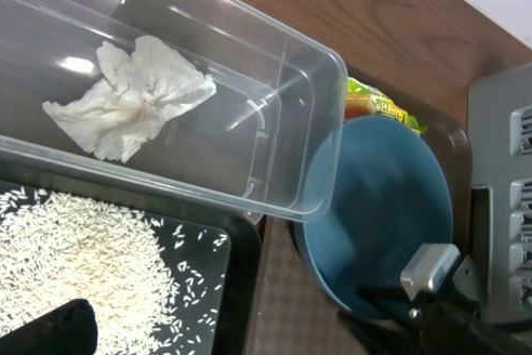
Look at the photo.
(1) To get the rice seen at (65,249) out of the picture by the longest sideways route, do I slide it right or left?
Solution: right
(2) For the white tissue to come late in a sideways sweep across the picture, which side should the sweep start on, right or left?
Solution: right
(3) Facing the lens head-on, would the rice be off to your right or left?
Solution: right
(4) Starting at the middle of the photo, does the path to the white tissue head towards or away from the right border?
Solution: away from
(5) Looking from the bottom of the picture upward, is the white tissue seen later than the rice?
Solution: yes
